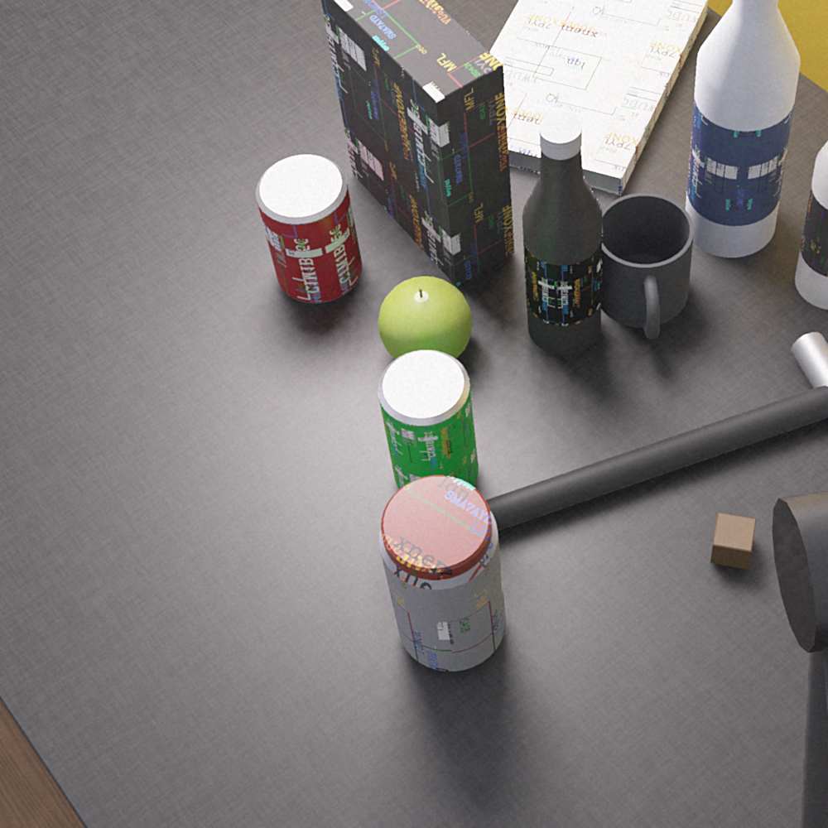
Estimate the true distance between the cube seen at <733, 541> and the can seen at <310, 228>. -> About 409mm apart.
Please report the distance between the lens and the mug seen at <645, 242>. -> 1295mm, roughly.
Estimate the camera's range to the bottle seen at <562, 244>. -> The camera is 1149mm from the bottle seen at <562, 244>.
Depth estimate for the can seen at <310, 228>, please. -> The can seen at <310, 228> sits about 1233mm away.
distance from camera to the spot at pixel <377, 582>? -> It's about 1163mm away.
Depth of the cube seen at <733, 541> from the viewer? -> The cube seen at <733, 541> sits about 1124mm away.
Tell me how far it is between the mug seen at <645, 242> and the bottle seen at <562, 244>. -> Best guess: 170mm.
